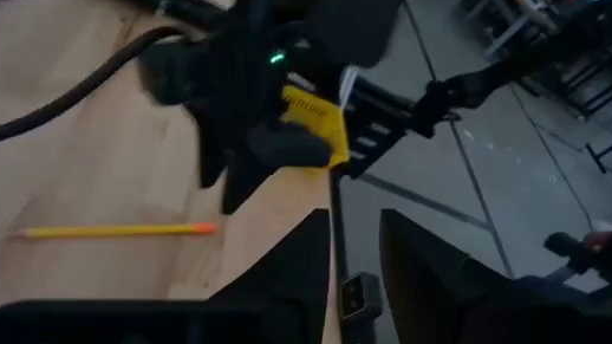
What's the spatial distance between the spot at pixel (571, 112) and the spot at pixel (442, 215) (metres)?
=> 4.19 m.
How far is it from the spot at pixel (12, 264) over to the spot at pixel (605, 214) (metres)?
=> 4.72 m.
Which is closer to the camera if you compare the spot at pixel (554, 277) and the spot at pixel (331, 121)?
=> The spot at pixel (331, 121).
What depth would a depth sensor at the camera report for the spot at pixel (571, 112) (metres)?
=> 5.08 m.
Out of the spot at pixel (12, 264) and the spot at pixel (442, 215), which one is the farther away?
=> The spot at pixel (442, 215).
Roughly how far is the spot at pixel (357, 79) from the spot at pixel (331, 121) in the actual scene (metres)?
=> 0.19 m.
